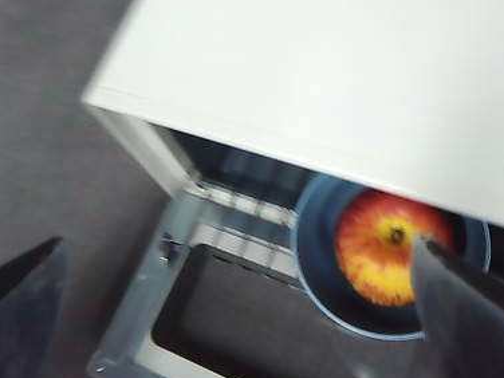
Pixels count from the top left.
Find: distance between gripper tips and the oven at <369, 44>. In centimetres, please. 24.1 cm
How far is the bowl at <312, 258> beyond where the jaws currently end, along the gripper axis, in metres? 0.214 m
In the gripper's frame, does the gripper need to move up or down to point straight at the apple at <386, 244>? down
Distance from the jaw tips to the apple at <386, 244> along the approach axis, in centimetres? 19.5 cm
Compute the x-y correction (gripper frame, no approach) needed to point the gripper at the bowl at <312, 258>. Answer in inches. 1.7 in to the right; 5.5 in down
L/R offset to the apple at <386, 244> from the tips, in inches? 3.3 in to the right
